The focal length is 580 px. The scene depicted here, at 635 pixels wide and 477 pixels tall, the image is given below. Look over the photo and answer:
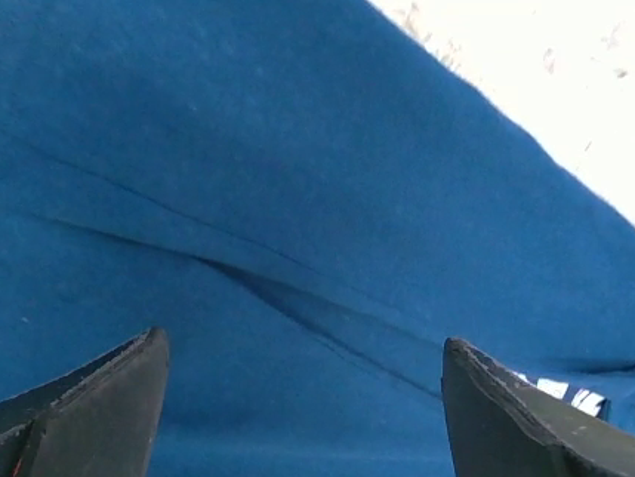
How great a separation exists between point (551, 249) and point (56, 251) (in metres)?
0.23

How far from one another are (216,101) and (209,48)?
17 millimetres

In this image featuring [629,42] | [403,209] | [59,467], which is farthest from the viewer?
[629,42]

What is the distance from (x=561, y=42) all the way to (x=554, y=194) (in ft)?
0.23

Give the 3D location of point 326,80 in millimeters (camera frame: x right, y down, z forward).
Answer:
(3, -57, 216)

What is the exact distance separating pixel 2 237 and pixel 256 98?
95mm

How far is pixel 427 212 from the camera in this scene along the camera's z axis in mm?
254

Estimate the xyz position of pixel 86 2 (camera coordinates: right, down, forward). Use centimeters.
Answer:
(-6.8, -6.9, 17.5)

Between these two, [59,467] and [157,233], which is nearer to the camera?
[59,467]

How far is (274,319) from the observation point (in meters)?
0.23

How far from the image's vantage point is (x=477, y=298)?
0.28 meters

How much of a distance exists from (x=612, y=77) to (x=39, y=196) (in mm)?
259

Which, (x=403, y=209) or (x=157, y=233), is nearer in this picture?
(x=157, y=233)

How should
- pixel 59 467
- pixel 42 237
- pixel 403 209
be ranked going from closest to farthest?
pixel 59 467 < pixel 42 237 < pixel 403 209

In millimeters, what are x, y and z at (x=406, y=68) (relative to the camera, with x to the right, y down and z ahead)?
(35, -65, 229)

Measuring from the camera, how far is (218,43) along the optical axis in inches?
7.69

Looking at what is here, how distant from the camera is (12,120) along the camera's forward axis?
175mm

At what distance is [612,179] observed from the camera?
1.003ft

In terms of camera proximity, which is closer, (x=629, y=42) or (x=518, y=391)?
(x=518, y=391)

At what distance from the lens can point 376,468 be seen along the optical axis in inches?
11.33

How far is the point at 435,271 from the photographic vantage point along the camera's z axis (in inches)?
10.47

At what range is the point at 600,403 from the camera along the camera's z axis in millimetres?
360

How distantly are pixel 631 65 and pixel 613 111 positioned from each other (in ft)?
0.07
